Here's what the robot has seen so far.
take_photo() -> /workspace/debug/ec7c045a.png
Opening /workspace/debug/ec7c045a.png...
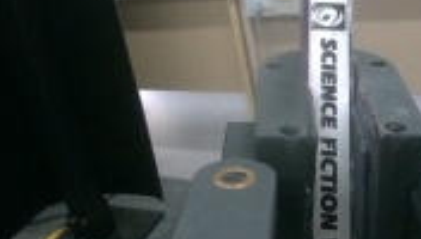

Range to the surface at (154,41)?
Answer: That's 1.74m.
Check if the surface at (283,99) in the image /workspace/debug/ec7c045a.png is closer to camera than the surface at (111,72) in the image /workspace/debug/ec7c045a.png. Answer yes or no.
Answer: Yes.
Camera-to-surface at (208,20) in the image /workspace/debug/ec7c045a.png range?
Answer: The camera is 1.60m from the surface at (208,20) in the image /workspace/debug/ec7c045a.png.
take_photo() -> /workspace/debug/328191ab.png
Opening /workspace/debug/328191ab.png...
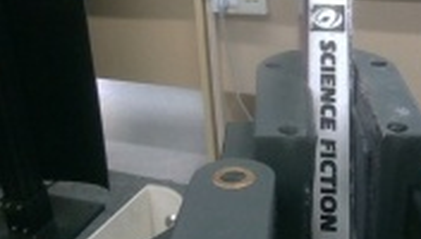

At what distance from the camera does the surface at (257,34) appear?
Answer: 1.51m, roughly.
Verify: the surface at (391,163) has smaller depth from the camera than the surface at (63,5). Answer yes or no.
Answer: Yes.
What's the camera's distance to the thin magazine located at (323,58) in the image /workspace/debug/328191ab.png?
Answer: 0.09m or so.
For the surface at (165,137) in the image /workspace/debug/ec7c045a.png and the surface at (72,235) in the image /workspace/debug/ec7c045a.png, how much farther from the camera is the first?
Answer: 0.50m.
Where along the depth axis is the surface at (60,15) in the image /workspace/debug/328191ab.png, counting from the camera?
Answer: I'd say 1.31m.
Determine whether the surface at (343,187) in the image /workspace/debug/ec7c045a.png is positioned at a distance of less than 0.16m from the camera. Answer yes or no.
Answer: Yes.
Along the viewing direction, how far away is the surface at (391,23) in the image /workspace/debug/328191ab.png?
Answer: Around 1.32m.
